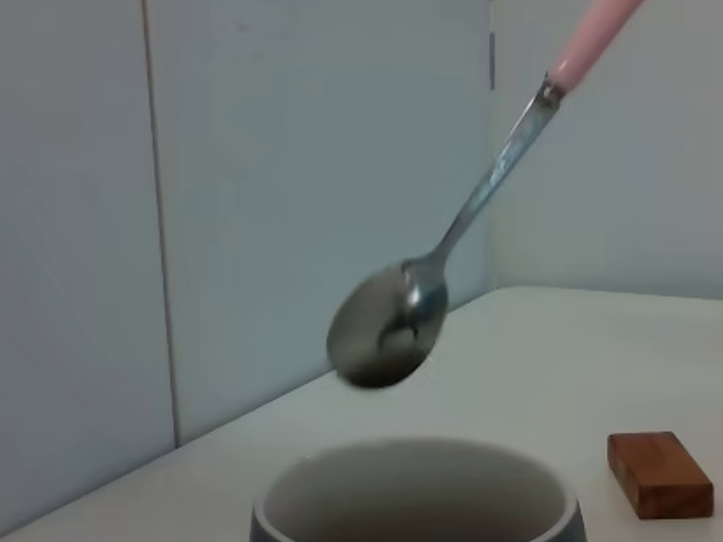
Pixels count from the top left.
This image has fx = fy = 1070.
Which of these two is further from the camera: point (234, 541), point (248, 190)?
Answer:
Farther: point (248, 190)
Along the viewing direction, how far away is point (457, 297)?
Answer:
That's 81.7 cm.
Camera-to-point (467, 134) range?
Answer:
Approximately 80.9 cm.
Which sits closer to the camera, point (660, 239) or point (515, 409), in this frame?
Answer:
Going with point (515, 409).
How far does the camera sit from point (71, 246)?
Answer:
Approximately 46.7 cm.
